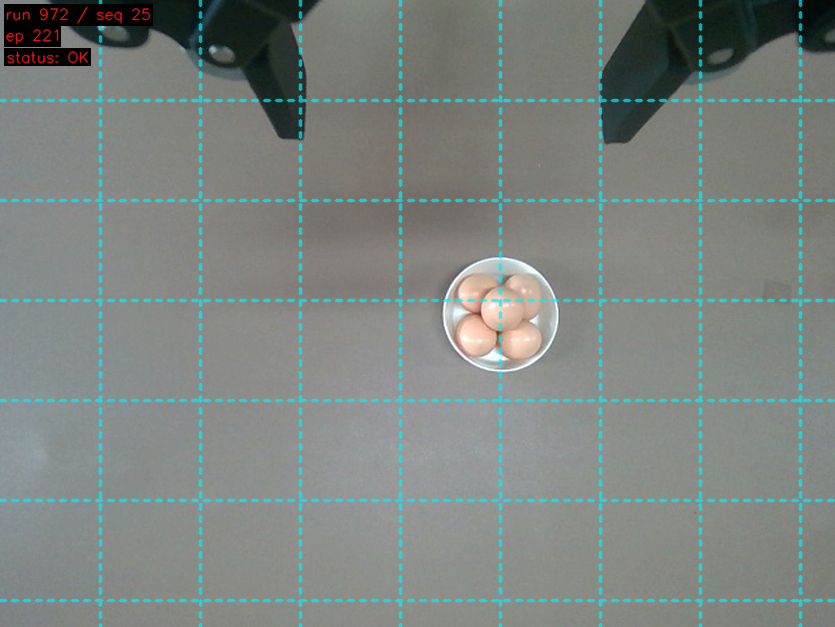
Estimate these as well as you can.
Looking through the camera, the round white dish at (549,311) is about 53.3cm away.
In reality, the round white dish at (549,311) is 12.3cm wide.
